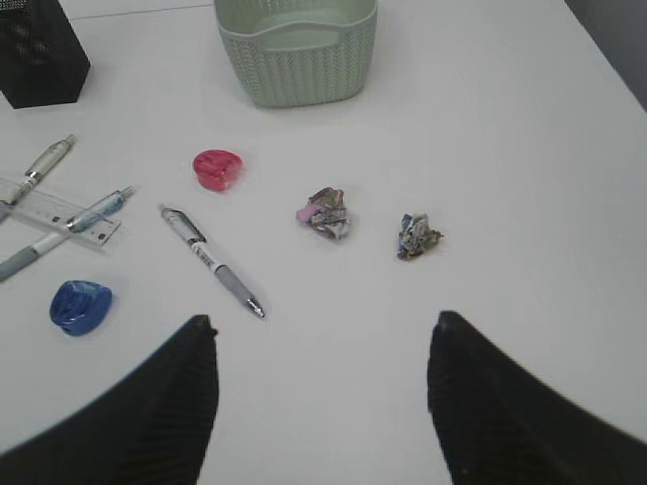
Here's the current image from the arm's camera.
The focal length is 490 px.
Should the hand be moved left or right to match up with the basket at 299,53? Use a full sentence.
Relative to the gripper, the basket at 299,53 is on the left.
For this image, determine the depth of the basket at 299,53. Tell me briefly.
The depth of the basket at 299,53 is 44 cm.
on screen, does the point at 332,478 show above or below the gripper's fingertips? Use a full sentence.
The point at 332,478 appears below the gripper's fingertips in the frame.
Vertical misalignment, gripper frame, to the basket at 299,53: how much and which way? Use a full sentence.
Viewed through the wrist-mounted camera, the basket at 299,53 is displaced vertically from the gripper's boresight by 3 cm up.
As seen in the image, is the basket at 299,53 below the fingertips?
No.
